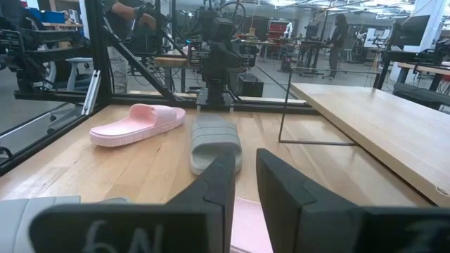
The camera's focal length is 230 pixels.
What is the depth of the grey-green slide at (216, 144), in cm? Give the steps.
True size ≈ 9.4 cm
Opposite edges: (191, 144), (240, 144)
Size in the image = 240 − 191 = 49 px
Distance = focal length × true size / size in the image = 230 × 9.4 / 49 = 44.1 cm
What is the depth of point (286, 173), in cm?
7.9
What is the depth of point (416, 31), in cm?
304.8
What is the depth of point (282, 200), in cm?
7.4
